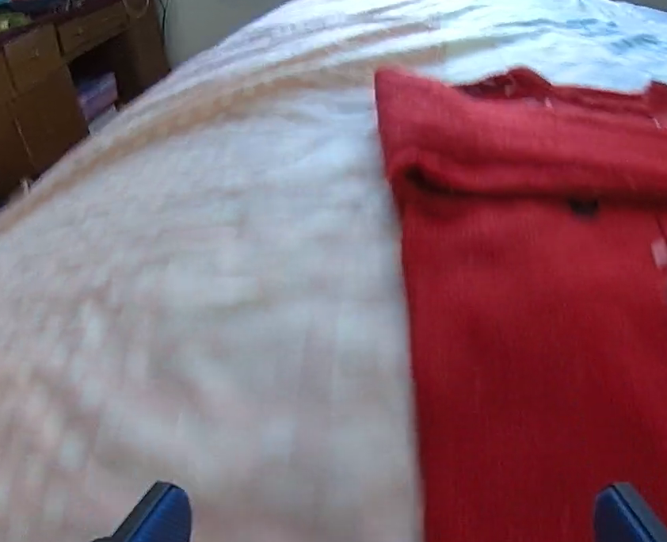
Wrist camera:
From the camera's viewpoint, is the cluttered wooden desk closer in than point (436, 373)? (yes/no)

No

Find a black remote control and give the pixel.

I'd need a view that shows the black remote control, and this one doesn't.

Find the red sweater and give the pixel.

(602, 162)

